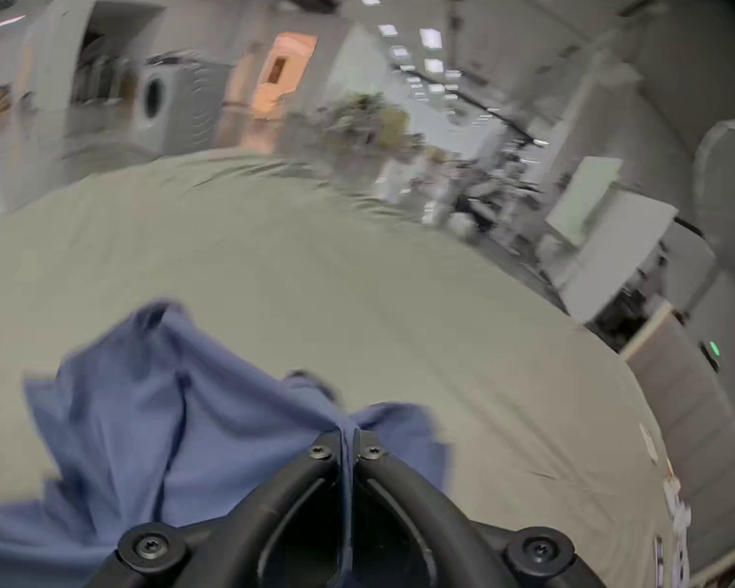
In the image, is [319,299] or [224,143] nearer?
[319,299]

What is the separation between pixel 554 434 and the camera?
377 millimetres

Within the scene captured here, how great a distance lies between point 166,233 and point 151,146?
2.168 metres

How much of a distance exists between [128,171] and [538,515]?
975 millimetres

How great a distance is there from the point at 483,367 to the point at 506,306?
358 mm

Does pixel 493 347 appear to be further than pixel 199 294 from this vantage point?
Yes

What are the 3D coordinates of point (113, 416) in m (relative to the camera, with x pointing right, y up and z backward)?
(-0.179, -0.084, -0.126)

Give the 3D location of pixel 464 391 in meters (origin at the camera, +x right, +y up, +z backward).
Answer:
(0.141, -0.138, -0.366)

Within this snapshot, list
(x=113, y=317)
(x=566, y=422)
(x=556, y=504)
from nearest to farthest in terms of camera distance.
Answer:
(x=113, y=317) < (x=556, y=504) < (x=566, y=422)

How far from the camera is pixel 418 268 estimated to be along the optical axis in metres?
0.627

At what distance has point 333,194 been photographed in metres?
0.782

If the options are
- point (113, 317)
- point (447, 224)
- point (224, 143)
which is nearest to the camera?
point (113, 317)

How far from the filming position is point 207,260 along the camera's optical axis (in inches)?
13.16

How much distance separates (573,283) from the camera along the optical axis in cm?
304.8

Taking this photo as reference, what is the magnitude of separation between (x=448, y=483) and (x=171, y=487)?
25.7 centimetres

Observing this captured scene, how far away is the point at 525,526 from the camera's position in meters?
0.223

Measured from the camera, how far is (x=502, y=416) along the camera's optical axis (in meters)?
0.358

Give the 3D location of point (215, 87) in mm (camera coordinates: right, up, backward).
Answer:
(-1157, 1683, -1582)

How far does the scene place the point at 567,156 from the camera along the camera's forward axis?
4421 millimetres

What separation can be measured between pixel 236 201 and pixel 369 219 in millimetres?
354

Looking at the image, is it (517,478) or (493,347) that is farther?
(493,347)

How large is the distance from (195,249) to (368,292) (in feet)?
0.894

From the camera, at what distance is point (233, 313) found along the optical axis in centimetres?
28.9
